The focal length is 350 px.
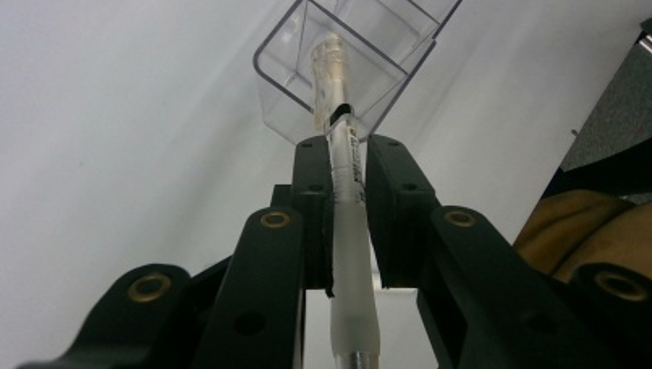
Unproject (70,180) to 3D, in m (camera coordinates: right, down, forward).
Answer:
(-0.171, -0.003, 0.231)

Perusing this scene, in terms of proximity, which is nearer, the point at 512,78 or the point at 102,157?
the point at 102,157

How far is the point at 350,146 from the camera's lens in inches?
4.10

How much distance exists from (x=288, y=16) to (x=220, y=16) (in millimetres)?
121

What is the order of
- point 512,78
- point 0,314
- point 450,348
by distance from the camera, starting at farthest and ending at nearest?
point 512,78 → point 0,314 → point 450,348

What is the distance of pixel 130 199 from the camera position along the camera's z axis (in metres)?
0.236

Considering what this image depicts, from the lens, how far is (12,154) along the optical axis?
227 mm

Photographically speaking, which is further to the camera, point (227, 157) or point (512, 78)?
point (512, 78)

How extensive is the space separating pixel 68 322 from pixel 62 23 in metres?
0.201

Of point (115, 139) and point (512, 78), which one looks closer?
point (115, 139)

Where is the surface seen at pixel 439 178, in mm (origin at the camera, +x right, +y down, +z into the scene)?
(86, -4, 266)

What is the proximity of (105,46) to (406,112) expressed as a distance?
0.218 m

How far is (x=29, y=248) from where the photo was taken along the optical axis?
22.6cm

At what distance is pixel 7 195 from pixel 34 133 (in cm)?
4.4

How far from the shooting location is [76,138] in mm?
233

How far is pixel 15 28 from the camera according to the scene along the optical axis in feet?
0.753

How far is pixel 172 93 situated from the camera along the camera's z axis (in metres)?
0.242

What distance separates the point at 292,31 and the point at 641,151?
421 mm

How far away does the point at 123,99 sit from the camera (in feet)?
0.779

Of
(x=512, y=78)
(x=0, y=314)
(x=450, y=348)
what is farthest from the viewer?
(x=512, y=78)

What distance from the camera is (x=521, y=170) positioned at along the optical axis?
0.906 feet

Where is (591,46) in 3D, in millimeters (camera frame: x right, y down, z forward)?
(220, -115, 290)

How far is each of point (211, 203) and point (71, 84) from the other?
123mm
